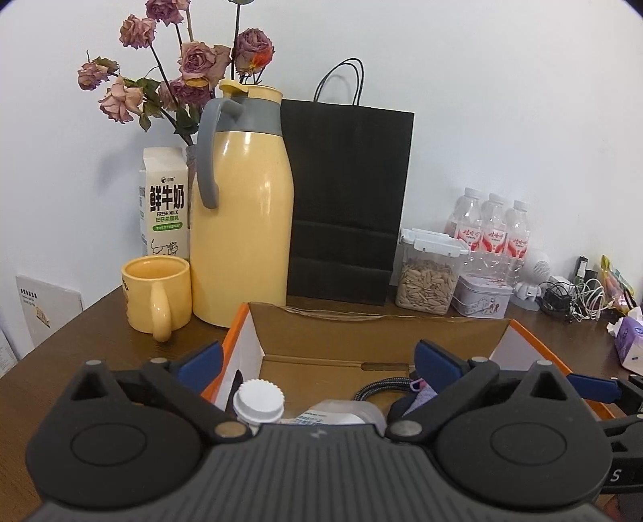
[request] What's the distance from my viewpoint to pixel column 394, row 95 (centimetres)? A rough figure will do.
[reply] About 51cm.
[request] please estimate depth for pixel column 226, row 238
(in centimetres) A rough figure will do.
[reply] About 34cm.
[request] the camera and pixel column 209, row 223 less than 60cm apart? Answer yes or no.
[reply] Yes.
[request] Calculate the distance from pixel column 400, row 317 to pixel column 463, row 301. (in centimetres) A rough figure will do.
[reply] About 25cm.
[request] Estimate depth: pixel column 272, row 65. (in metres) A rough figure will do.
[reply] About 0.50m.
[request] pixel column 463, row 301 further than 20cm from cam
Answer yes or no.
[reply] Yes.
